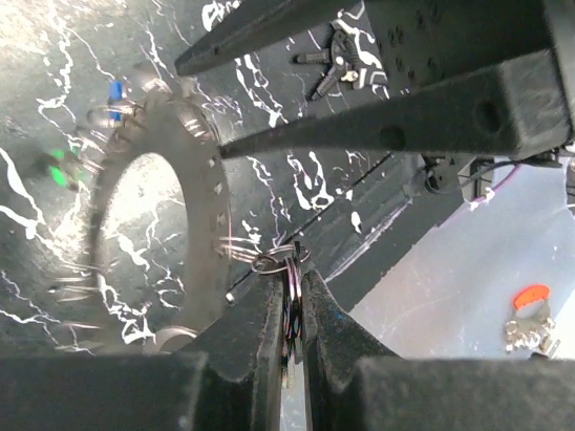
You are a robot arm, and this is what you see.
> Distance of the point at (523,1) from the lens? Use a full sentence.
The range from the camera to the point at (523,1) is 9.9 cm.
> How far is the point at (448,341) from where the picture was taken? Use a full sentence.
Measured from the camera, the point at (448,341) is 63.7 cm away.
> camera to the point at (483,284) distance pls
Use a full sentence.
The camera is separated from the point at (483,284) by 67.3 cm.
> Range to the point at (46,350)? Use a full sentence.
In this image, the depth of the point at (46,350) is roughly 32.9 cm.
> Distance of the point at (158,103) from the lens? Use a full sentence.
The z-distance from the camera to the point at (158,103) is 35.4 cm.
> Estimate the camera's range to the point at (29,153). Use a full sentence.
Seen from the camera, the point at (29,153) lies at a depth of 30.9 cm.
